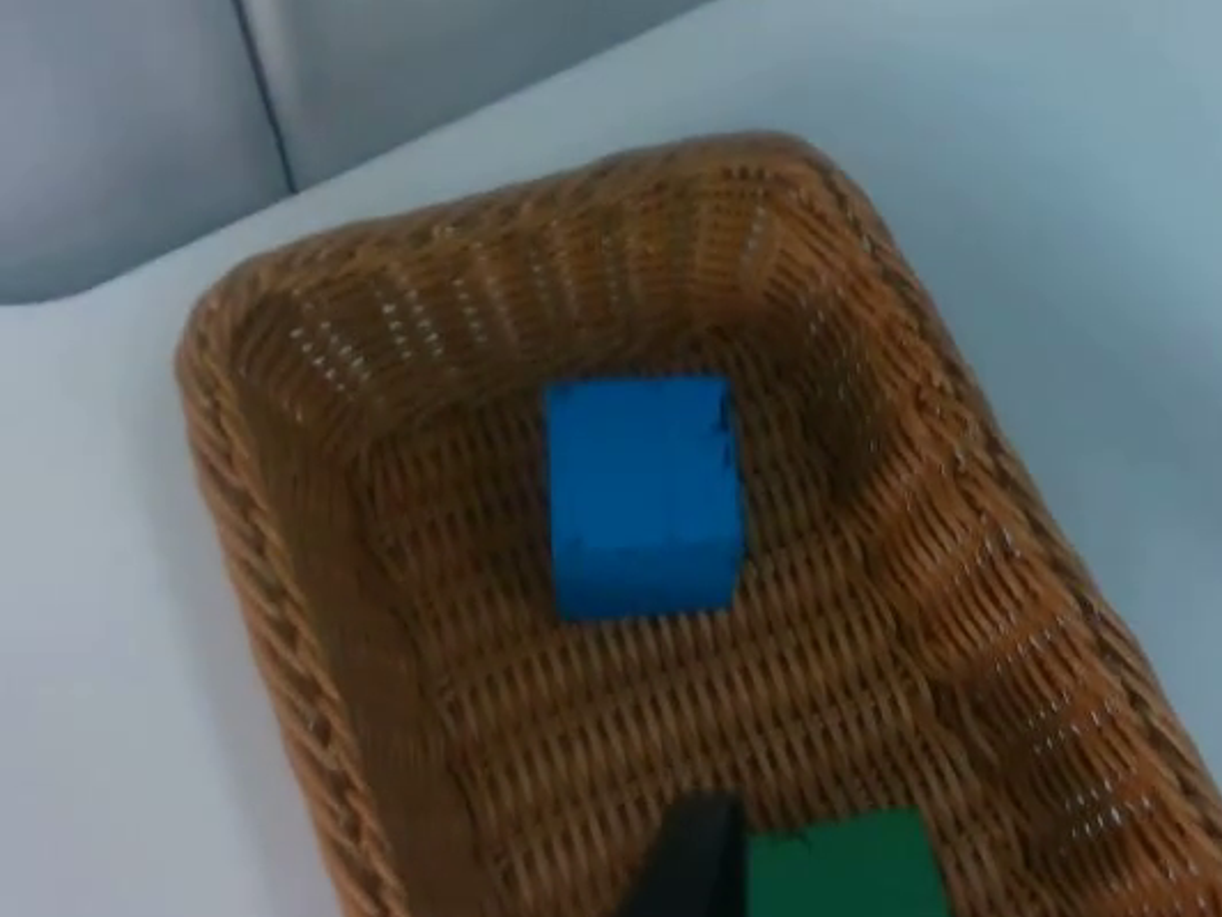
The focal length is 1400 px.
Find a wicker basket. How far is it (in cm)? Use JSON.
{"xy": [922, 646], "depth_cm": 40.0}
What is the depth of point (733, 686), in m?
0.394
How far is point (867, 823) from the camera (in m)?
0.329
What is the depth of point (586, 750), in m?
0.383
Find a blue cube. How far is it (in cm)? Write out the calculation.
Location: (639, 449)
Endpoints: (636, 379), (653, 615)
Apparent size = √((653 − 636)² + (615 − 379)²) = 237 px
True size ≈ 6.7 cm
Depth = focal length × true size / apparent size = 1400 × 6.7 / 237 = 39.6 cm
